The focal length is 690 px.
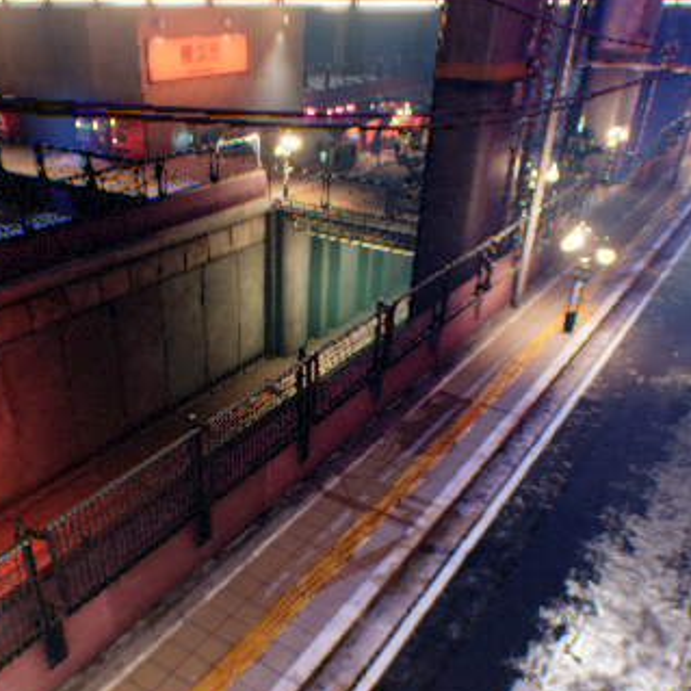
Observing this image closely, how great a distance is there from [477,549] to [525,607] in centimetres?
118

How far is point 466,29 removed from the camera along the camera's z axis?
1724cm

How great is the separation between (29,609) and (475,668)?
16.5 ft

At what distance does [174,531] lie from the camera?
25.4ft

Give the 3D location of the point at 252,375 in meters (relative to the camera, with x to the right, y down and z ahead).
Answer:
(-3.73, 1.32, 27.04)

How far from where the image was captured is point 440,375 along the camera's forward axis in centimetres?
1423

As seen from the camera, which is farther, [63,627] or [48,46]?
[48,46]

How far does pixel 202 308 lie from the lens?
79.6 feet

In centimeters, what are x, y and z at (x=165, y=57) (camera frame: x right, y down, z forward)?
(-779, -1197, 3089)

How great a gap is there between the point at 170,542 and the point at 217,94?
30264mm

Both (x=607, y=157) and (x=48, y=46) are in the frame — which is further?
(x=48, y=46)

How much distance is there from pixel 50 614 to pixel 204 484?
2345 mm

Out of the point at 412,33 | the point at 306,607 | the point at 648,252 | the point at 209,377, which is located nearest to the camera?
the point at 306,607

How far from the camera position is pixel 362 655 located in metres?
7.87

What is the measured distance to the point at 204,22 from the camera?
32.8 meters

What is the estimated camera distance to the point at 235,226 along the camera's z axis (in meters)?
24.8

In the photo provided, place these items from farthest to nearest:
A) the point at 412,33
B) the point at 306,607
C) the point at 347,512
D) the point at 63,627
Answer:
the point at 412,33 → the point at 347,512 → the point at 306,607 → the point at 63,627

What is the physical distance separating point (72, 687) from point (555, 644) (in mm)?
5687

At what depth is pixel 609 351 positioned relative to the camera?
53.3ft

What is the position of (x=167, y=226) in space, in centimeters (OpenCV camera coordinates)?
(-566, -361, 2210)

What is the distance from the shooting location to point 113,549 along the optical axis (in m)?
7.53

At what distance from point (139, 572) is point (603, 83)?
2777 centimetres

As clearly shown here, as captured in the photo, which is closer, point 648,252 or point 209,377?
point 648,252
